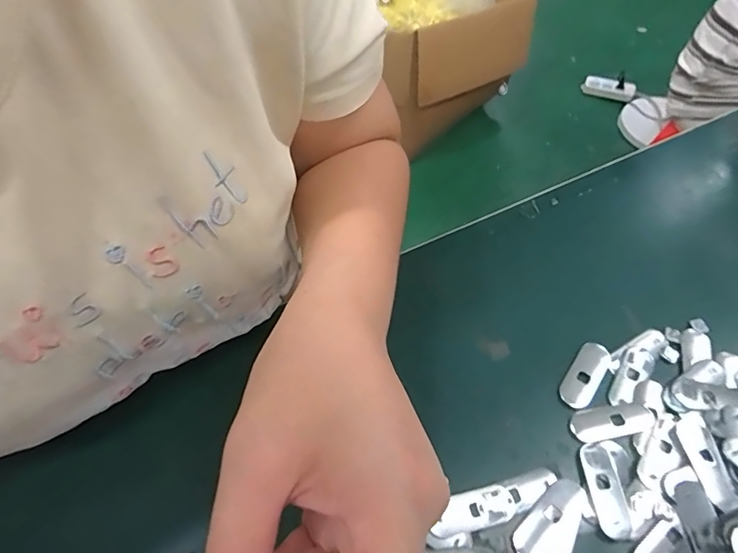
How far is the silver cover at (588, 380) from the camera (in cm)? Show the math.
Edges: (602, 345), (569, 406)
Physical size: about 4.6 cm
Size in the image = sqrt((602 - 569)^2 + (406 - 345)^2) = 69 px
Focal length: about 450 px
Depth = focal length * physical size / size in the image = 450 * 4.6 / 69 = 30.0 cm
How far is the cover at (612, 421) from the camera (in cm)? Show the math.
Edges: (570, 430), (652, 412)
Physical size: about 5.2 cm
Size in the image = sqrt((652 - 570)^2 + (430 - 412)^2) = 84 px
Depth = focal length * physical size / size in the image = 450 * 5.2 / 84 = 27.9 cm
